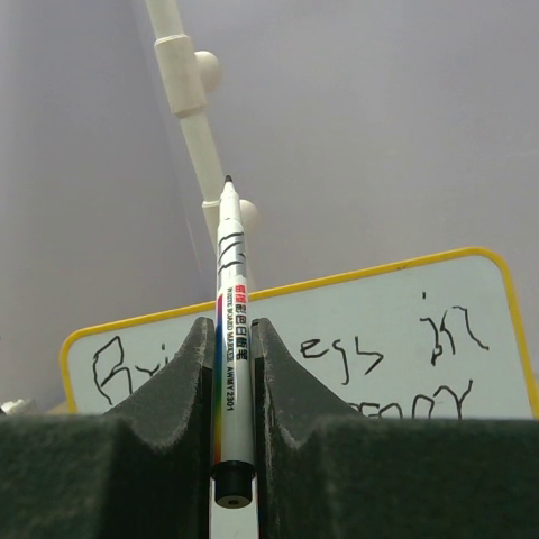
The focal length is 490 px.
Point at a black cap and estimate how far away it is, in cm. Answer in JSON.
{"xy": [233, 472], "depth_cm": 10.5}
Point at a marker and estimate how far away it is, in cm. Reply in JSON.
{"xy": [233, 418], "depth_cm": 11.2}
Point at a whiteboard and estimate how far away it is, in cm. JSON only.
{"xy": [401, 330], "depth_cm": 35.7}
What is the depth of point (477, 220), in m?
0.64
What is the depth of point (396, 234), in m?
0.73
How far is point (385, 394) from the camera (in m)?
0.36
